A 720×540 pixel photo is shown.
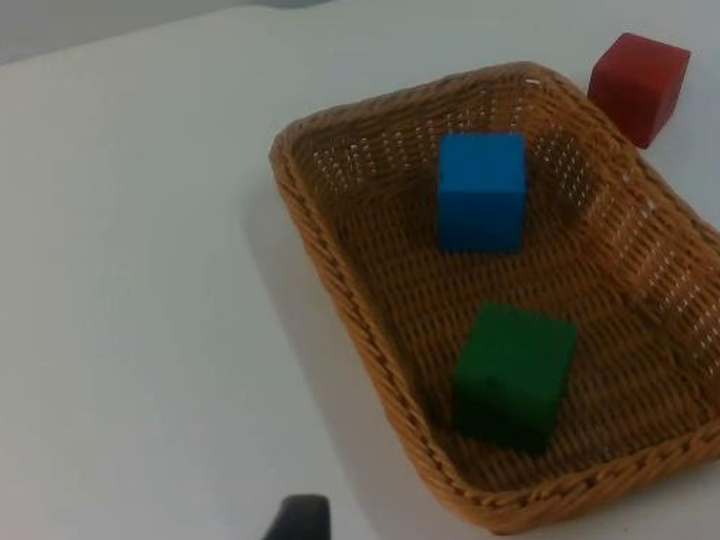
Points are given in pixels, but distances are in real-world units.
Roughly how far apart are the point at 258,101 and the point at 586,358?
325 mm

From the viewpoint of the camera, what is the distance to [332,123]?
53.9 cm

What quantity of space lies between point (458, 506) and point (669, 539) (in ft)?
0.400

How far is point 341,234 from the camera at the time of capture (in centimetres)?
54.6

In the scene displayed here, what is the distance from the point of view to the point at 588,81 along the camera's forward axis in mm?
661

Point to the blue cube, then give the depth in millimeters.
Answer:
[481, 190], 493 millimeters

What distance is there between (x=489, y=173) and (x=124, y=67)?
34.3 centimetres

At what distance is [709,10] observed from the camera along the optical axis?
0.718 metres

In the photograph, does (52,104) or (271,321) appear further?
(52,104)

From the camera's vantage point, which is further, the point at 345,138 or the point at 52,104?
the point at 52,104

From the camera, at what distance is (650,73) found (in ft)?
1.898

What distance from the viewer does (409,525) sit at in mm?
421

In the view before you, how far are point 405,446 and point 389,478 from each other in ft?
0.191

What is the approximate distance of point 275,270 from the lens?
1.778 feet

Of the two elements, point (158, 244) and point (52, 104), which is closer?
point (158, 244)

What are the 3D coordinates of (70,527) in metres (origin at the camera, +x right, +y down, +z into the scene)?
(-0.143, 0.128, 0.428)

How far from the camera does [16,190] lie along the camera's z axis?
604 millimetres

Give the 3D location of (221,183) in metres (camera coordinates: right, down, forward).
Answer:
(-0.095, -0.059, 0.601)
